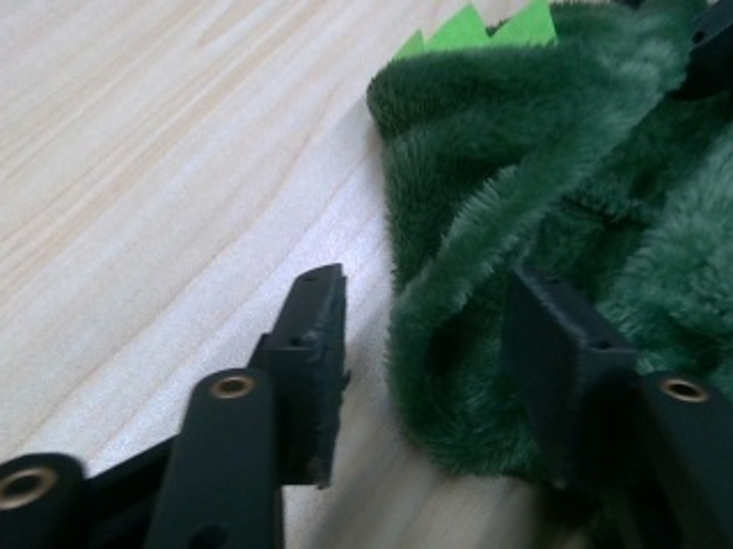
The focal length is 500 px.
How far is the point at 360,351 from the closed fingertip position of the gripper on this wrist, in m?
0.021

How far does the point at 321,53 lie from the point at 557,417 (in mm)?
136

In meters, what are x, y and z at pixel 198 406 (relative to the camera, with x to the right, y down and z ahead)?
(-0.022, 0.017, 0.065)

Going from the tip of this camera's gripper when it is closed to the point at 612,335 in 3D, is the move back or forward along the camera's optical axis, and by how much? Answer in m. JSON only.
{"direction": "back", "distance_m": 0.041}

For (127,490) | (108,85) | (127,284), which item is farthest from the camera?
(108,85)

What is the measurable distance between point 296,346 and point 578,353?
0.040 m

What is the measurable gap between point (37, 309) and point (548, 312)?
121mm

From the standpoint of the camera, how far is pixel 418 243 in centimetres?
11.0

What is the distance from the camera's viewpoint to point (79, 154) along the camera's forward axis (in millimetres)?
146

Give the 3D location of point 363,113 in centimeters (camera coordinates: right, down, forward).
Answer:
(-0.1, -4.9, 15.2)

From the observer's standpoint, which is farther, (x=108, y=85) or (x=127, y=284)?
(x=108, y=85)

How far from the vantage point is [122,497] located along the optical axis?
0.207ft

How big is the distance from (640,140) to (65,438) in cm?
16.2

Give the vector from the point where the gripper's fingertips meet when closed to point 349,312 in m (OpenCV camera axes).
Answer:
(-0.018, 0.002, 0.013)

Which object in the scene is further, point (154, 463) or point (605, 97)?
point (605, 97)

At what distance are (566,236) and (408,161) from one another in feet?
0.131

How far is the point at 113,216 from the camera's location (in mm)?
138

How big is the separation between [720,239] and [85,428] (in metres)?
0.152

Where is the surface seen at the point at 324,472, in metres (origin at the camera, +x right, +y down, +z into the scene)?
(-0.007, 0.031, 0.078)

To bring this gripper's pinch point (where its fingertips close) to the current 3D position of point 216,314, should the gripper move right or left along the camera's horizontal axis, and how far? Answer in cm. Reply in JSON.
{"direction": "left", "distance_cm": 5.1}

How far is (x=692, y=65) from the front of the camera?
12.7 centimetres

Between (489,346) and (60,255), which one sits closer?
(489,346)

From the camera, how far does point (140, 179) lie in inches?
5.62

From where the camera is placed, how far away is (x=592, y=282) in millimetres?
103

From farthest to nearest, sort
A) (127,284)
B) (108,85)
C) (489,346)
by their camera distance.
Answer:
(108,85) → (127,284) → (489,346)

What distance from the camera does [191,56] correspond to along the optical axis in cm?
16.2

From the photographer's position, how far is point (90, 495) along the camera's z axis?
0.060 metres
